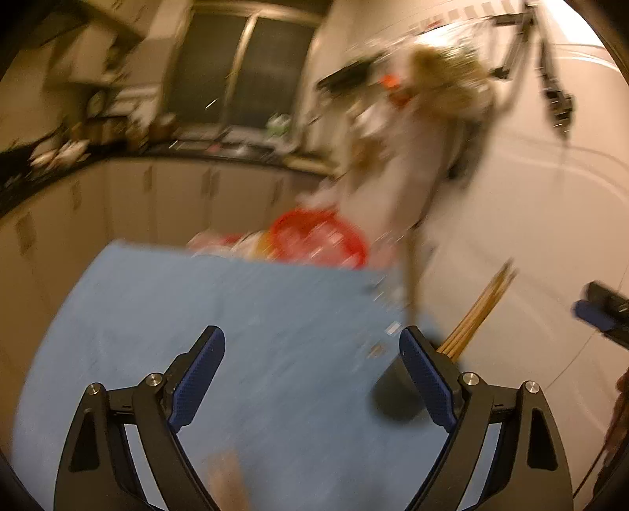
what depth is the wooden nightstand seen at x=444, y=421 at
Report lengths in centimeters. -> Wooden nightstand not found
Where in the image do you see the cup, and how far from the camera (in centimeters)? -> x=393, y=389, 23.6cm
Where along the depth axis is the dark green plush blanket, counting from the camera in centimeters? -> Dark green plush blanket not visible
